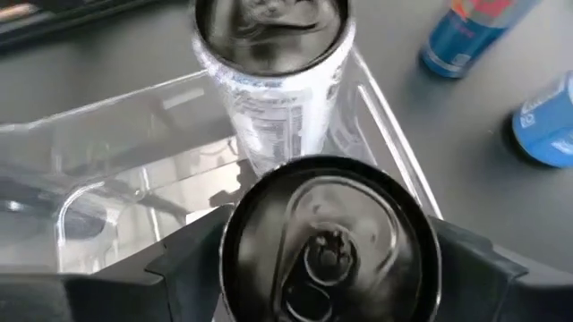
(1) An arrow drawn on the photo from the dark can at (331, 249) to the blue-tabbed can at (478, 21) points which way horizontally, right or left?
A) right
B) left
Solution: A
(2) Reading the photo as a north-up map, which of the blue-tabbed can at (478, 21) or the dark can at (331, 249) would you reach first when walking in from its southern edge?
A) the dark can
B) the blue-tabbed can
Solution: A
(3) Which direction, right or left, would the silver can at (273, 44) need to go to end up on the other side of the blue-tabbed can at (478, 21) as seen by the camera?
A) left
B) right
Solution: B
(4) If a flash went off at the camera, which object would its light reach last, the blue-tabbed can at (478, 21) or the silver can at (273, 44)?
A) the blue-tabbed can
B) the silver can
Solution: A
